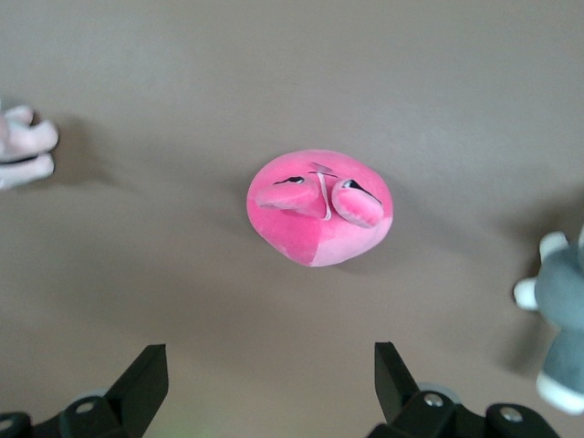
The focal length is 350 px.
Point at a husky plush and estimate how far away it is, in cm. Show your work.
Position in the image: (27, 145)
Opposite edges: (29, 108), (29, 182)
Size in the image = 182 - 108 = 74 px
Real size: about 12.3 cm
Depth = focal length * real size / size in the image = 350 * 12.3 / 74 = 58.2 cm
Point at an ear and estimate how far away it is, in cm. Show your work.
Position in the image: (356, 204)
Opposite edges: (333, 187), (378, 222)
Size in the image = sqrt((378 - 333)^2 + (222 - 187)^2) = 57 px
Real size: about 5.7 cm
Depth = focal length * real size / size in the image = 350 * 5.7 / 57 = 35.0 cm
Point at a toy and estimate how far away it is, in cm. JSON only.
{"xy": [319, 205], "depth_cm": 37.7}
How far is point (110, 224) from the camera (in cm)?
60.2
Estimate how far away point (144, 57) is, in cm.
54.5
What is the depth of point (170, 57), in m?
0.538
